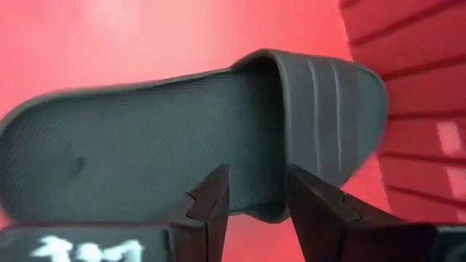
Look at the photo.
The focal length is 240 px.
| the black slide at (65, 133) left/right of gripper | Left. |
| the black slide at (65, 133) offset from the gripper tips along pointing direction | 1.8 centimetres. |
